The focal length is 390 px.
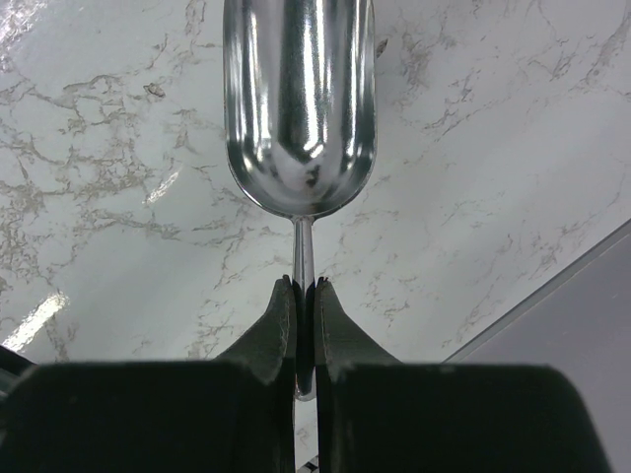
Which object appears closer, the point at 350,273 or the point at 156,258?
the point at 156,258

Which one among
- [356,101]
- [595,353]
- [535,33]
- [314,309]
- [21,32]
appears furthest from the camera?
[595,353]

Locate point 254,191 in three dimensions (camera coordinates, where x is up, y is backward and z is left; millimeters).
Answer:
(16, -138, 21)

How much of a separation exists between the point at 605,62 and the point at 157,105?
1.093ft

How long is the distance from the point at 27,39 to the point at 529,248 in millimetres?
410

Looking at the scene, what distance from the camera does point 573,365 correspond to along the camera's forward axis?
368 millimetres

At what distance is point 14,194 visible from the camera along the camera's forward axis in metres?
0.254

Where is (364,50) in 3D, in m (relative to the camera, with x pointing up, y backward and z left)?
(0.066, -0.136, -0.018)

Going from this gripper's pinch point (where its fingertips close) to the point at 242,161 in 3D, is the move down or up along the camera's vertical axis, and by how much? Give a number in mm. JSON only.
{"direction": "up", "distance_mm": 48}

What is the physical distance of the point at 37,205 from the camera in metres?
0.259

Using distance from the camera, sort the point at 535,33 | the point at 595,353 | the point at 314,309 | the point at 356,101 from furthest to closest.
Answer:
the point at 595,353 > the point at 535,33 > the point at 356,101 > the point at 314,309

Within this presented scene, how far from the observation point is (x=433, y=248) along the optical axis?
1.098 feet

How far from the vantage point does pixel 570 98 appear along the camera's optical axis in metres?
0.301

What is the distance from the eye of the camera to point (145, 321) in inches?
12.27

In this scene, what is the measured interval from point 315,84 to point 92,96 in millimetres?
181

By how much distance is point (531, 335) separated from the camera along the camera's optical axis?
0.408 metres

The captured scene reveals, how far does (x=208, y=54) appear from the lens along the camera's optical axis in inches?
9.53

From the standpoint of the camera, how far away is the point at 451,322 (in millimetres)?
374

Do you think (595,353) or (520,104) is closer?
(520,104)

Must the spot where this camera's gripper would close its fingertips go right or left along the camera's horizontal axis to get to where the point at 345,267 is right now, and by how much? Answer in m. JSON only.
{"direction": "right", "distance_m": 0.029}

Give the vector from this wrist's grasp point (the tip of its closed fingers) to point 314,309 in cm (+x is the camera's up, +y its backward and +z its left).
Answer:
(-0.1, 3.4, -0.2)

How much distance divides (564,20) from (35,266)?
42.2 centimetres

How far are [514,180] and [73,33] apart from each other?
333 mm

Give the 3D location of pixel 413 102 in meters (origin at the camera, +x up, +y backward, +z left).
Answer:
(0.098, -0.279, -0.073)

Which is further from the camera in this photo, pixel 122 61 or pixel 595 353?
pixel 595 353

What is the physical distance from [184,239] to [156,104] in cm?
9.7

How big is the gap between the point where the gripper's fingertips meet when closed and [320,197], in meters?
0.037
